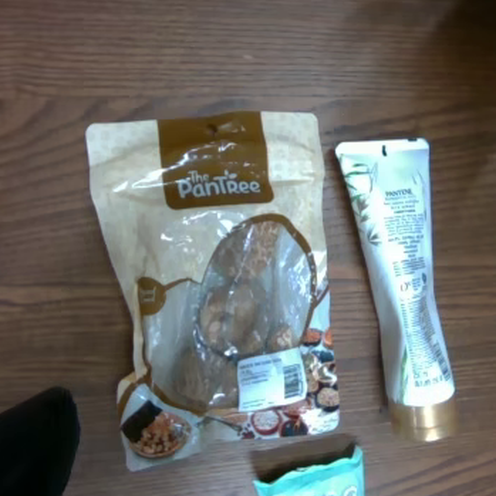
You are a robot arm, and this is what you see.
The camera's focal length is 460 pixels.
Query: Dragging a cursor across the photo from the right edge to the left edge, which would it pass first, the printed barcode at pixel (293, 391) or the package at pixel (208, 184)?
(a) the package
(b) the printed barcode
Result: b
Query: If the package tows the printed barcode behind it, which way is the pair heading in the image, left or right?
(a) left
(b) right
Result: a
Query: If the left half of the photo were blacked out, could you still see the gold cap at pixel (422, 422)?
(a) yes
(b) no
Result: a
